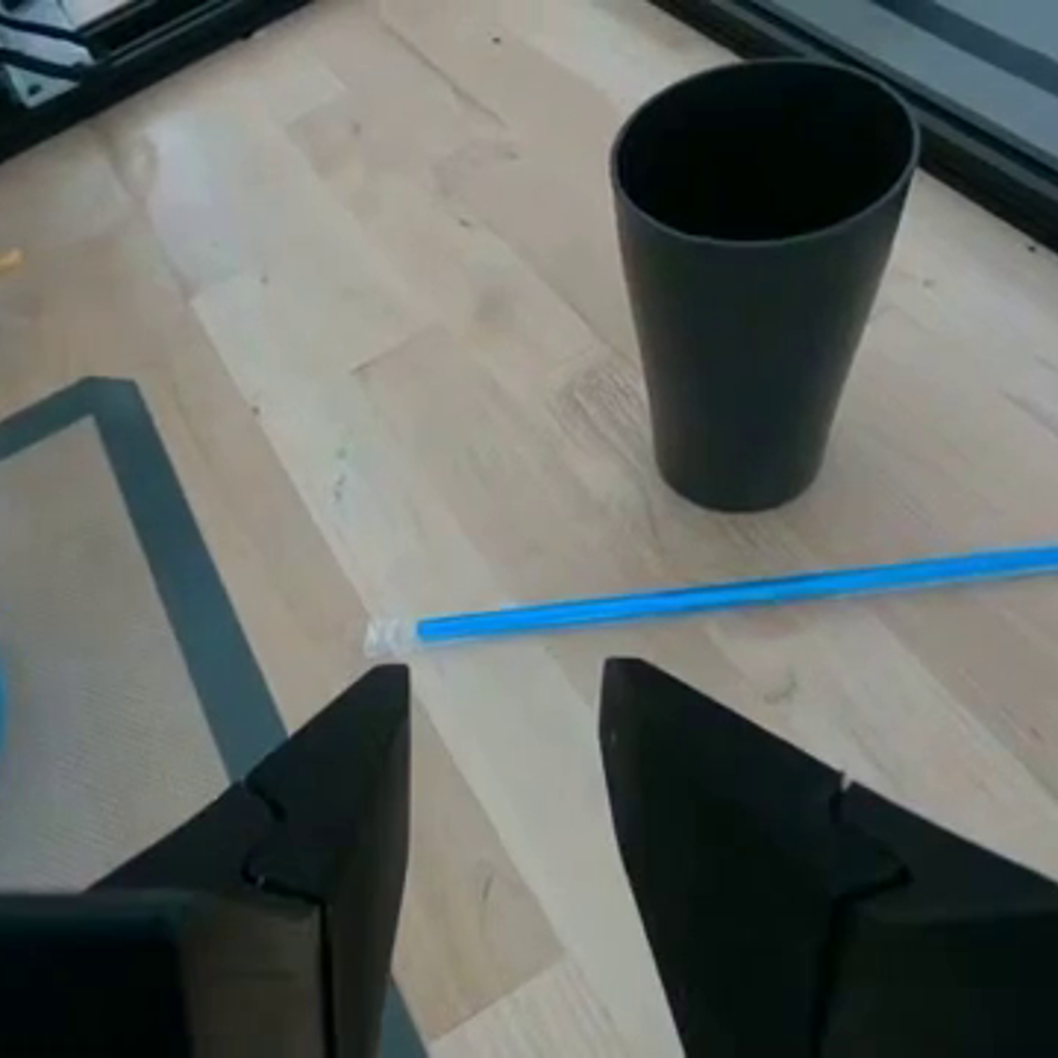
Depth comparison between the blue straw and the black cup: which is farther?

blue straw

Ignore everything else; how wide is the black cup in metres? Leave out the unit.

0.074

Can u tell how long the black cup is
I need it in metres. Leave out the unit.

0.136

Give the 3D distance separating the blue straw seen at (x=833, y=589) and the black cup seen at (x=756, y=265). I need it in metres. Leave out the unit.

0.126

